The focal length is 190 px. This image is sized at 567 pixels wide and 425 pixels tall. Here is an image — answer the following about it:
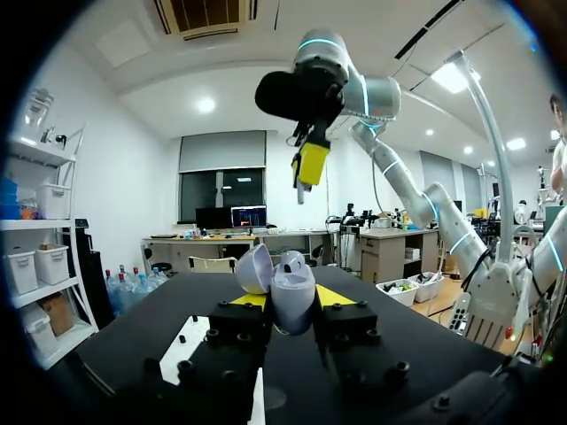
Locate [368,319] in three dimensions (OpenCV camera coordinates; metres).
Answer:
(0.035, 0.047, 0.071)

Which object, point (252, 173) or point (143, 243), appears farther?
point (252, 173)

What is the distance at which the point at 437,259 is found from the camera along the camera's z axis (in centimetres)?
178.7

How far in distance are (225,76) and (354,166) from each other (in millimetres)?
2463

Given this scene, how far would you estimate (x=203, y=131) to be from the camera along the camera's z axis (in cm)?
268.0

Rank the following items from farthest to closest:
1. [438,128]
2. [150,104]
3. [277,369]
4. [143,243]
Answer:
[438,128] → [143,243] → [150,104] → [277,369]

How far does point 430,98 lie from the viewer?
163.3 centimetres

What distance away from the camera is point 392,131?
2.67 meters

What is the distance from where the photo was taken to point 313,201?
306.6cm

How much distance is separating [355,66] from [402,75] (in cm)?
58.6

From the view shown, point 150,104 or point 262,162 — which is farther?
point 262,162

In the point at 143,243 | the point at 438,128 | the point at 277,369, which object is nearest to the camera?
the point at 277,369

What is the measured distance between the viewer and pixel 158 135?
2309mm

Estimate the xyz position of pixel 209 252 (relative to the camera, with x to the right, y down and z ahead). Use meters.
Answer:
(-1.299, 0.574, 2.697)

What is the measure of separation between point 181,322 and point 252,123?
2929 mm

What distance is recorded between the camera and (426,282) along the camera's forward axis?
136.4 centimetres

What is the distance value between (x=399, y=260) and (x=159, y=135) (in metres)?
3.90

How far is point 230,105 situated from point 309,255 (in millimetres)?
2361

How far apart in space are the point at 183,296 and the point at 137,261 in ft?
7.50

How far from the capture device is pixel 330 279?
0.60 metres

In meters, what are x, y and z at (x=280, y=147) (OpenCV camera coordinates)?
(-0.200, -1.175, 3.029)

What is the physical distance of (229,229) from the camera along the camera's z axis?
267.0 cm

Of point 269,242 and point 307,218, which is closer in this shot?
point 269,242
